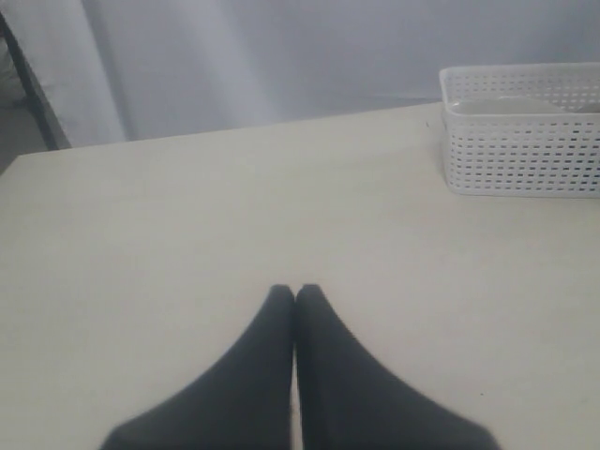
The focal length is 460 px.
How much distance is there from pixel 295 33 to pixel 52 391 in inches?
22.81

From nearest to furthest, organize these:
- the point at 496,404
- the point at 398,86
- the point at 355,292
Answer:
the point at 496,404
the point at 355,292
the point at 398,86

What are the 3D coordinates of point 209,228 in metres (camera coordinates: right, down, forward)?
(-0.098, 0.026, 0.508)

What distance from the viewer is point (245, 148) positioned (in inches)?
26.12

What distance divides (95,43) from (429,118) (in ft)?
1.62

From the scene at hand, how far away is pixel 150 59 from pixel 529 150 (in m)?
0.53

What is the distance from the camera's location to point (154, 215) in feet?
1.77

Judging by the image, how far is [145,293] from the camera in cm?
43.1

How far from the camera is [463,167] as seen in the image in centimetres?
48.7

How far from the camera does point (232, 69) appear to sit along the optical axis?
2.391ft

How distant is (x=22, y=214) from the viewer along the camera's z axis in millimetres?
572

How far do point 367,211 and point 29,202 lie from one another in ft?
1.41

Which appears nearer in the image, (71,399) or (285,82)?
(71,399)

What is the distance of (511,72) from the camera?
56.0cm

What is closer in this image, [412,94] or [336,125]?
[336,125]

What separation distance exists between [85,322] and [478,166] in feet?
1.33

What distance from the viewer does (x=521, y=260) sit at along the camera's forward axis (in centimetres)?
41.8

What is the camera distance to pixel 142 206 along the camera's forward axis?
0.56 metres

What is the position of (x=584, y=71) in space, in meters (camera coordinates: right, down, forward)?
(0.335, -0.155, 0.545)

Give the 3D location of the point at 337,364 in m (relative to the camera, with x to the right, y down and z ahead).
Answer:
(0.007, 0.026, 0.076)

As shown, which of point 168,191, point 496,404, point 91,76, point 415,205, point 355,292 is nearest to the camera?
point 496,404

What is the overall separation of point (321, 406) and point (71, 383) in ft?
1.18

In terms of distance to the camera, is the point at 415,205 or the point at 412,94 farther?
the point at 412,94
